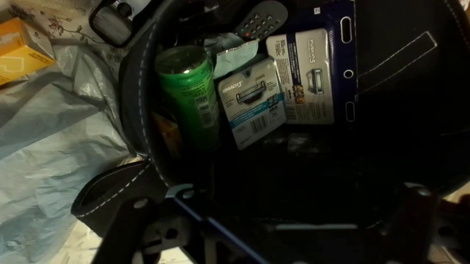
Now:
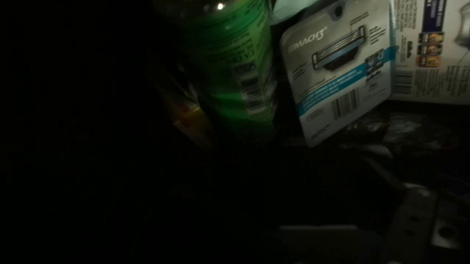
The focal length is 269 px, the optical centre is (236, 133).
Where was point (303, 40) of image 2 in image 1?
[230, 87]
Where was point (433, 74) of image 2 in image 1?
[303, 107]
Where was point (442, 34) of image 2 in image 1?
[302, 86]
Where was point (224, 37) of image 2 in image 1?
[191, 83]
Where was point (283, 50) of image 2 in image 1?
[220, 91]
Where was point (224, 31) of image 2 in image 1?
[191, 81]
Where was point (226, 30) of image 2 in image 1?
[192, 80]
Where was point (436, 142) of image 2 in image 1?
[316, 149]
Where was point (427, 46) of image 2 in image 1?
[297, 92]
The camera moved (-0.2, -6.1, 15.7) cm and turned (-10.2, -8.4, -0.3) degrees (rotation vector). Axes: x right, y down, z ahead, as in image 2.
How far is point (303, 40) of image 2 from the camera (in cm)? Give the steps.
In image 1: (230, 87)
Lens distortion: small
Corrected for the turn = (230, 87) rotated by (10.2, 8.4, 0.3) degrees = (271, 35)
Disparity in x = 271 - 303 = -32 px
Pixels from centre = 271 - 236 = 35 px
Depth = (focal length * move right - pixels from centre * move ahead) / disparity = (269 * (-0.2) - 35 * 15.7) / (-32) = (-53.8 - 549.5) / (-32) = -603.3 / (-32) = 18.9 cm
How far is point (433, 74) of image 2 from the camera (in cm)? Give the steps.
In image 1: (303, 107)
Lens distortion: small
Corrected for the turn = (303, 107) rotated by (10.2, 8.4, 0.3) degrees = (350, 55)
Disparity in x = 350 - 433 = -83 px
Pixels from centre = 350 - 236 = 114 px
Depth = (focal length * move right - pixels from centre * move ahead) / disparity = (269 * (-0.2) - 114 * 15.7) / (-83) = (-53.8 - 1789.8) / (-83) = -1843.6 / (-83) = 22.2 cm
